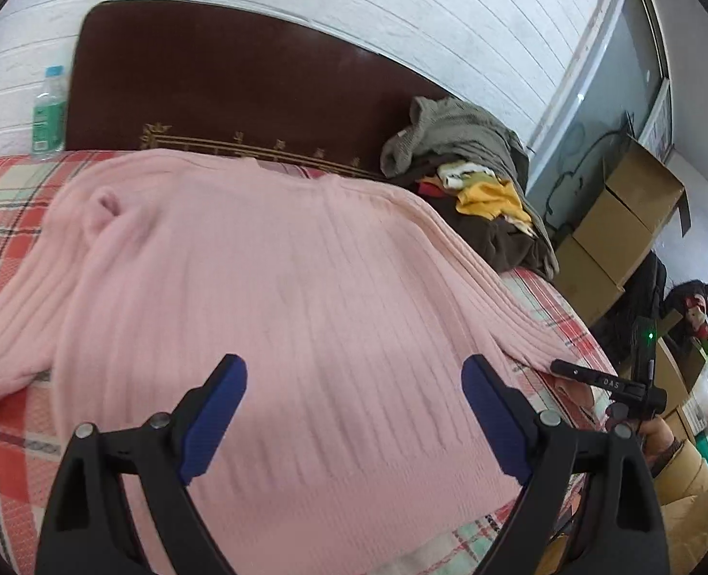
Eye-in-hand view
more remote of the spot at (497,108) and the spot at (364,371) ... The spot at (497,108)
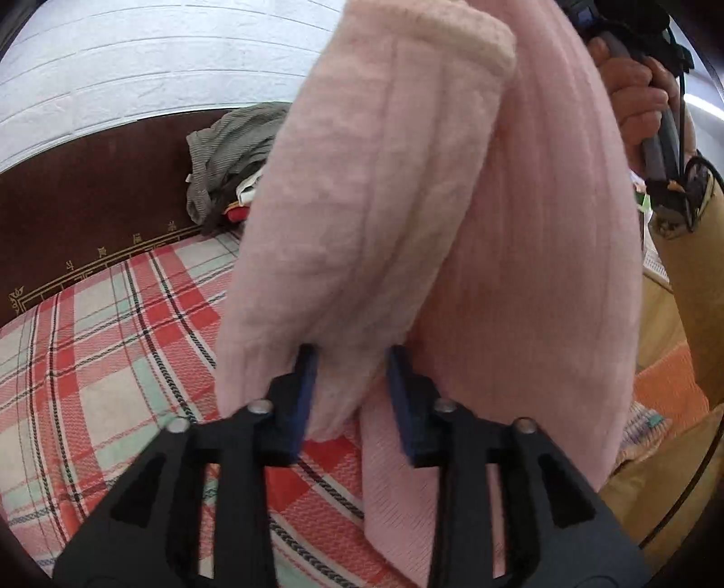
more remote of the spot at (151,172) and the spot at (178,405) ... The spot at (151,172)
